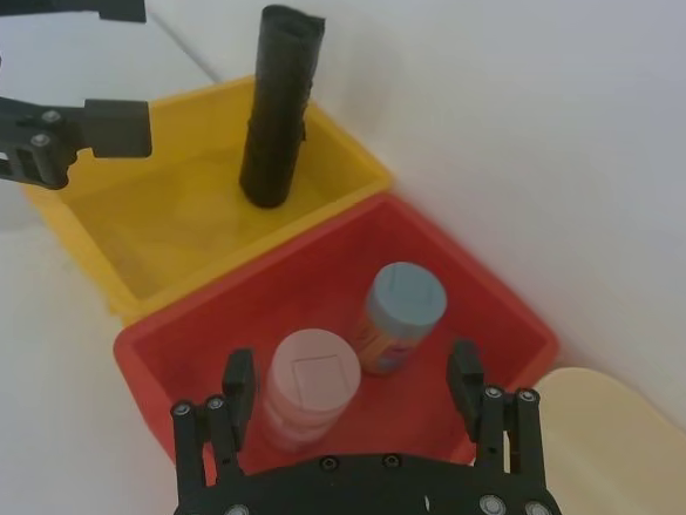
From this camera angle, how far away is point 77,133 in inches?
5.27

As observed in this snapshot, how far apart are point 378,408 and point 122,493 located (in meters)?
0.17

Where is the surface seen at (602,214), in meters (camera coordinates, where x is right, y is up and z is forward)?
(0.159, 0.027, 0.283)

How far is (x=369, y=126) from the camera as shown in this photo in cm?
39.0

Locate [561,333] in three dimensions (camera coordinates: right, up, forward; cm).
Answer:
(15.7, -5.5, 33.3)

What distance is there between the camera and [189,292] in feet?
0.89

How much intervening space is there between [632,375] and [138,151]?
0.33 m

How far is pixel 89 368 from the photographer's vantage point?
297 mm

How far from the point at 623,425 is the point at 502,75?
244mm

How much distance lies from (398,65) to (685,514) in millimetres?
364

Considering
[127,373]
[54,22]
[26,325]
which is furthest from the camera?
[54,22]

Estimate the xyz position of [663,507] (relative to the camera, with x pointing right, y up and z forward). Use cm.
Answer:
(21.5, -16.8, 31.0)

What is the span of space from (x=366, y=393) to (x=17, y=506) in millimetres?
218

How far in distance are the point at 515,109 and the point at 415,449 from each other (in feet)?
0.78

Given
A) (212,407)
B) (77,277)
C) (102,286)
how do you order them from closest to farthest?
(212,407) < (102,286) < (77,277)

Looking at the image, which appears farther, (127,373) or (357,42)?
(357,42)

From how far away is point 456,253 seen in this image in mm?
349

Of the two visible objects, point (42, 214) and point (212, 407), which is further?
point (42, 214)

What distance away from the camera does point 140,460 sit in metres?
0.27

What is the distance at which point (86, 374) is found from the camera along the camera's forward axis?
294mm

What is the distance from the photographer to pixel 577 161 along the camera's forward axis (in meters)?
0.28

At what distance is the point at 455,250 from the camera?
1.153 feet
